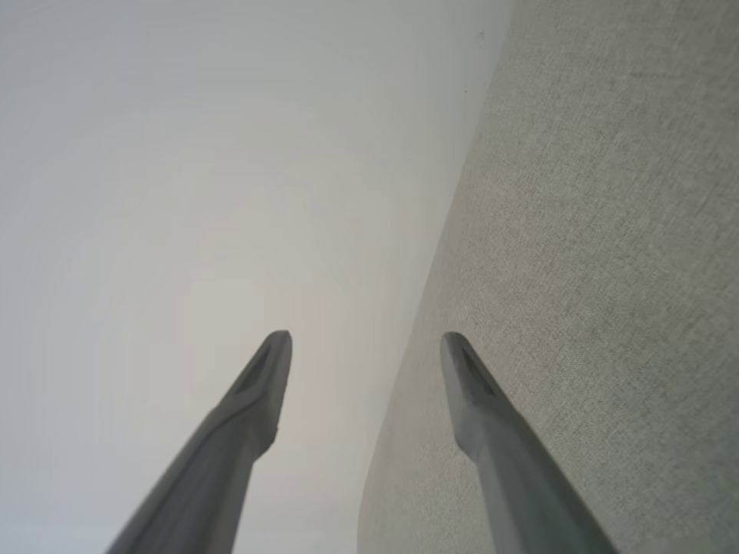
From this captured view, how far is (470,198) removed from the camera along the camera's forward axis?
0.308m

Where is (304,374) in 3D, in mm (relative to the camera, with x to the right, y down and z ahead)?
(-124, 184, 716)

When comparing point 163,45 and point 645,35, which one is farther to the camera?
point 163,45

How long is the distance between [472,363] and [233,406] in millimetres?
52

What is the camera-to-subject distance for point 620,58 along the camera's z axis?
0.515ft

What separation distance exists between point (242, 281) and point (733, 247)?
58.3cm

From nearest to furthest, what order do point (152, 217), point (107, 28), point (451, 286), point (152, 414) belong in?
point (451, 286) → point (107, 28) → point (152, 217) → point (152, 414)

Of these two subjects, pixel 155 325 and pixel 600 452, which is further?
pixel 155 325

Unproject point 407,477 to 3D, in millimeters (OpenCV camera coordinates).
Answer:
(38, 201, 380)

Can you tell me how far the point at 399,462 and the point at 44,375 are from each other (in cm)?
66.7

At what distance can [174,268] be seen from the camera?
58.2 centimetres

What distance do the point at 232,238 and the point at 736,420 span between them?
22.14 inches

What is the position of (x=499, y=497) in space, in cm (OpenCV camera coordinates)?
(2.2, 3.8, 6.5)

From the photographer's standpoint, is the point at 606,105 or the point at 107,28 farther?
the point at 107,28

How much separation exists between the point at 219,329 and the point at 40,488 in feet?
2.090

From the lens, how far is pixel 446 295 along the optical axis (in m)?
0.336

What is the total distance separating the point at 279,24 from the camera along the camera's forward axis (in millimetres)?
430

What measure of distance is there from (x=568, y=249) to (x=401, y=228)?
402 mm

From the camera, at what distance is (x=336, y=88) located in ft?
1.540

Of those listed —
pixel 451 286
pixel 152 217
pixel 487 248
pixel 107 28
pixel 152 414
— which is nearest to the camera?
pixel 487 248

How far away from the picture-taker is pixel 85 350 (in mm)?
638

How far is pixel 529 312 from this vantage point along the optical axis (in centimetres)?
20.3

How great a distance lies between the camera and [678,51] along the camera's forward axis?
5.13 inches
